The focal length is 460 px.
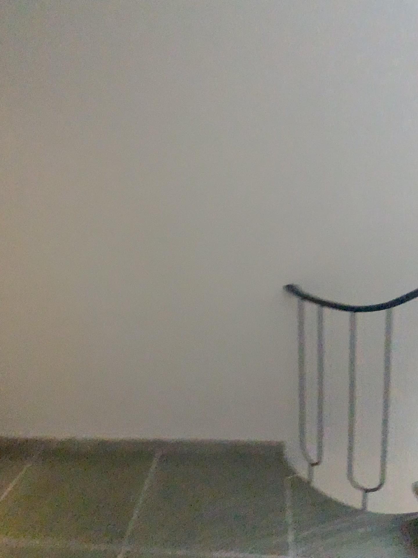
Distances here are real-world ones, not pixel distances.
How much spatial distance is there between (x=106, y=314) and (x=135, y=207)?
1.92ft

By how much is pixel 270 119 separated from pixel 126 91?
2.26 feet

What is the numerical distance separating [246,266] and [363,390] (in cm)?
87

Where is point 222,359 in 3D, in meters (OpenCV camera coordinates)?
(0.07, 0.45, 2.41)

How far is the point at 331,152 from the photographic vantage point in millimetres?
2133

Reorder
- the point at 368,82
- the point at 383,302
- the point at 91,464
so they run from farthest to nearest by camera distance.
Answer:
the point at 91,464, the point at 383,302, the point at 368,82

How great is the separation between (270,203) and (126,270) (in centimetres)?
80

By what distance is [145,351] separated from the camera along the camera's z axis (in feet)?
8.07

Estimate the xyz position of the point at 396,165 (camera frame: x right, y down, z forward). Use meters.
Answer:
(0.86, -0.49, 2.11)

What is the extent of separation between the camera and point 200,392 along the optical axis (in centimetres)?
247

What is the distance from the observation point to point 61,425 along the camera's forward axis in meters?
2.62

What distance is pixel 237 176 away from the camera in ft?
7.26

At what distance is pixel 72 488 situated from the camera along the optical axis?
224 centimetres

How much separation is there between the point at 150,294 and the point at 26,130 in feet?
3.32

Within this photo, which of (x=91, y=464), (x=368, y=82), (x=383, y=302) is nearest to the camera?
(x=368, y=82)

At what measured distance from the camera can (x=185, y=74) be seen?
2.14m

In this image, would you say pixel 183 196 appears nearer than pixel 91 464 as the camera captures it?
Yes

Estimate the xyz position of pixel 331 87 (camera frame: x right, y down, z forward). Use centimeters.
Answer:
(55, -83, 207)

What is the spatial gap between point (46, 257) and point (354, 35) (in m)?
1.81

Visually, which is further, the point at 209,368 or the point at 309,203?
the point at 209,368

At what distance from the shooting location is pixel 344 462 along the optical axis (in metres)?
2.45

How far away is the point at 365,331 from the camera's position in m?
2.29

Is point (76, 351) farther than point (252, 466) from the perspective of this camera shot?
Yes
